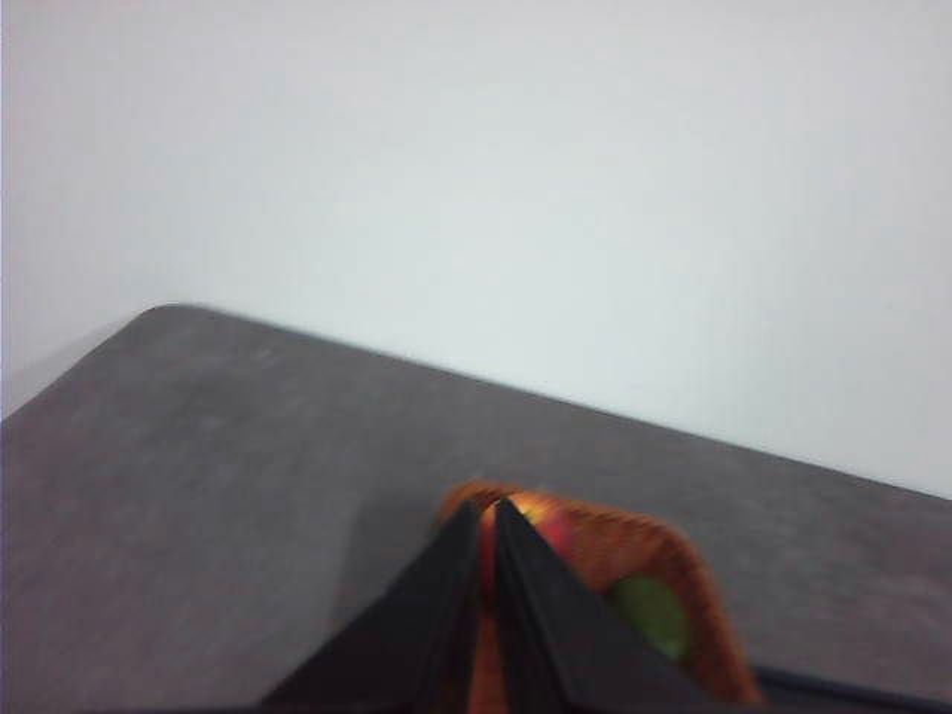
Q1. With pixel x growing to the right, is the green fruit at x=643, y=598's x-coordinate smaller or larger than the gripper's in the camera image?
A1. Larger.

Q2. On which side of the green fruit at x=643, y=598, right or left as the camera sees it, should a brace go so it doesn't tip when the gripper pulls it sideways?
A2. Left.

Q3. Which side should I shove the brown wicker basket at x=619, y=543 from, left or right, so it slides out of the frame across the more distant side edge?
A3. Right.

